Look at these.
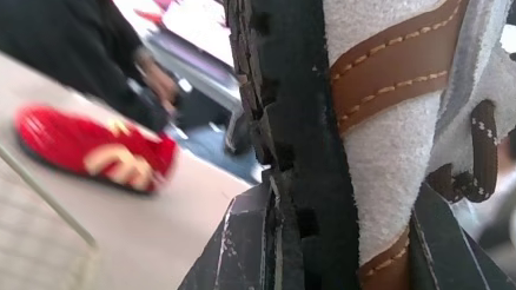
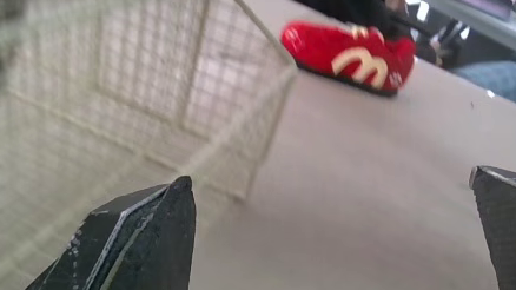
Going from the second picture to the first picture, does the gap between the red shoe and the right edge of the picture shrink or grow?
grow
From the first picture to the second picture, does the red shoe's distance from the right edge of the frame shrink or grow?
shrink
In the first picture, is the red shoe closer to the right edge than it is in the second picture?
no
